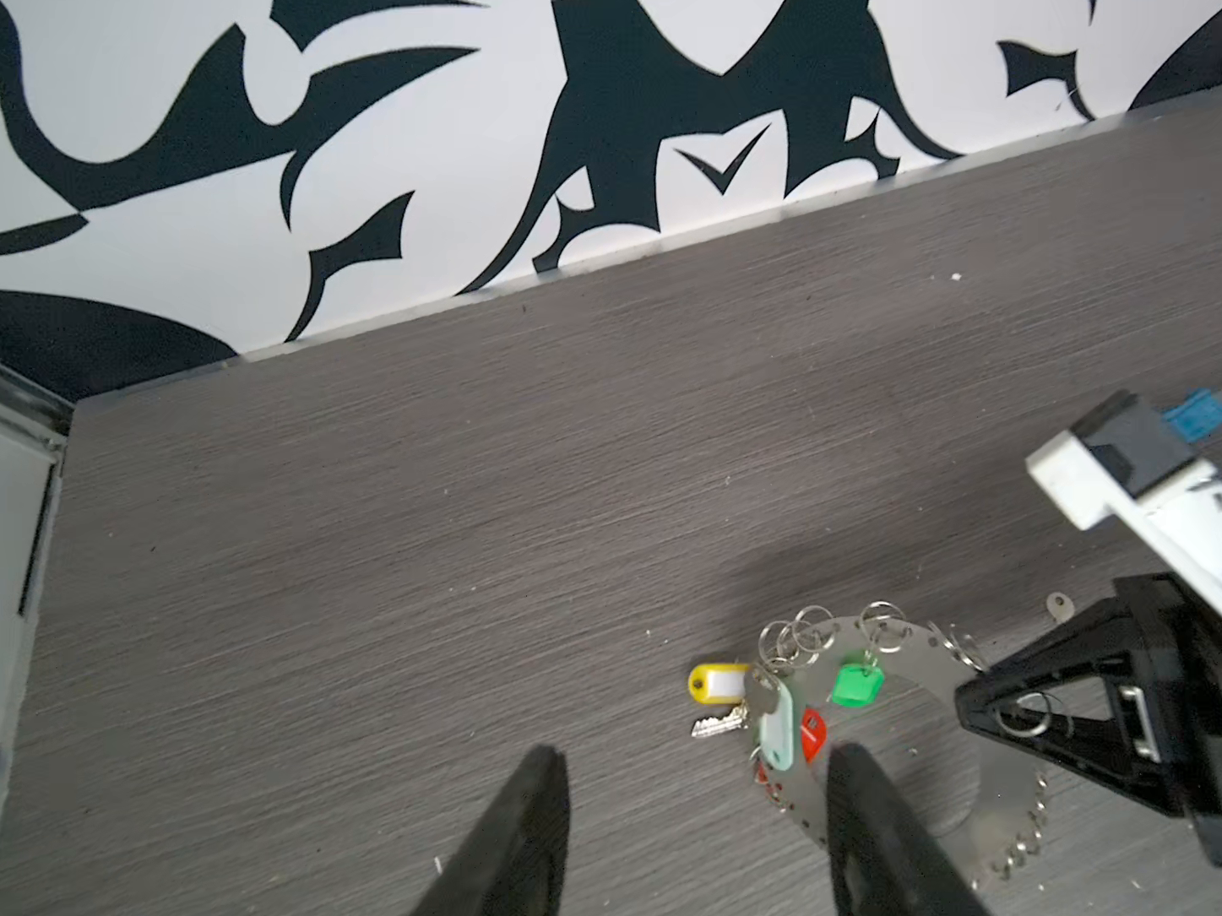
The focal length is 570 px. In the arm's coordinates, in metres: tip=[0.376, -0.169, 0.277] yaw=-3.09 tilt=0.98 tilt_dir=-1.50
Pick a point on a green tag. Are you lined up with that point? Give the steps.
Green tag: pixel (859, 681)
Going straight down, the gripper lands at: (703, 792)
Error right in the picture: about 0.080 m
Error up in the picture: about 0.045 m
Picture right, in the arm's axes = (cos(yaw), sin(yaw)) = (cos(-3.09), sin(-3.09)) = (-0.999, -0.052)
Picture up, in the arm's axes = (-sin(yaw), cos(yaw)) = (0.052, -0.999)
Move = error right * picture right + error up * picture up = 0.080 * (-0.999, -0.052) + 0.045 * (0.052, -0.999) = (-0.078, -0.049) m
New position = tip + move = (0.376, -0.169) + (-0.078, -0.049) = (0.298, -0.218) m
Length of the move = sqrt((-0.078)^2 + (-0.049)^2) = 0.092 m
Lined up (within 0.02 m)? 0.092 >= 0.02, so no
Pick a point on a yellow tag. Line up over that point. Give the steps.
Yellow tag: pixel (718, 678)
Going straight down, the gripper lands at: (703, 792)
Error right in the picture: about 0.010 m
Error up in the picture: about 0.057 m
Picture right, in the arm's axes = (cos(yaw), sin(yaw)) = (cos(-3.09), sin(-3.09)) = (-0.999, -0.052)
Picture up, in the arm's axes = (-sin(yaw), cos(yaw)) = (0.052, -0.999)
Move = error right * picture right + error up * picture up = 0.010 * (-0.999, -0.052) + 0.057 * (0.052, -0.999) = (-0.007, -0.057) m
New position = tip + move = (0.376, -0.169) + (-0.007, -0.057) = (0.369, -0.226) m
Length of the move = sqrt((-0.007)^2 + (-0.057)^2) = 0.057 m
Lined up before moving (within 0.02 m)? 0.057 >= 0.02, so no
